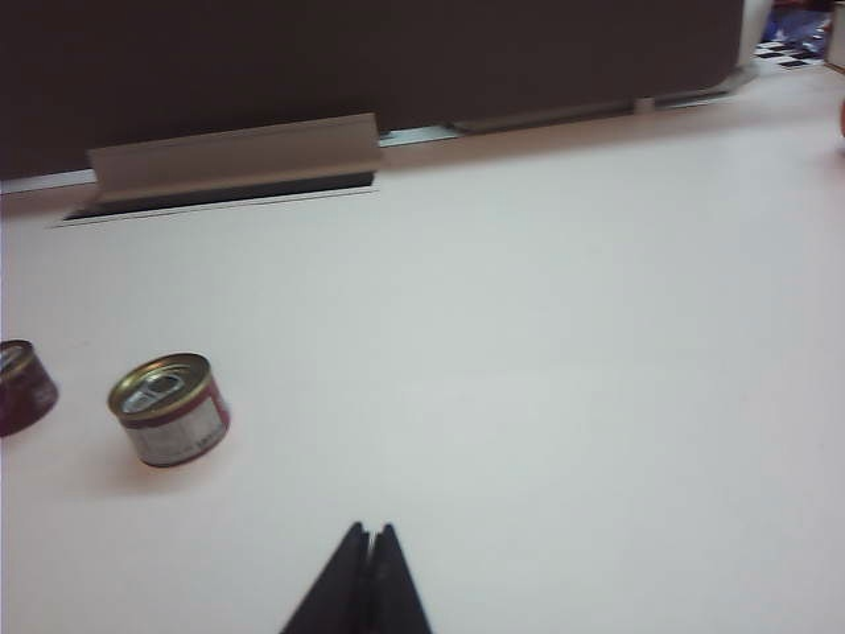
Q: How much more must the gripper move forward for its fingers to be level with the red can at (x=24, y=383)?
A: 22.6 centimeters
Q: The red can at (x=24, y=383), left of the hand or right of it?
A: left
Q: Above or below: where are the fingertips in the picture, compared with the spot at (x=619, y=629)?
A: above
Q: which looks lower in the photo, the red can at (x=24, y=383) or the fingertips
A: the fingertips
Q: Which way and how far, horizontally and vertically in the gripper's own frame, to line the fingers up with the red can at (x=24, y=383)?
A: left 24.5 centimeters and down 14.8 centimeters
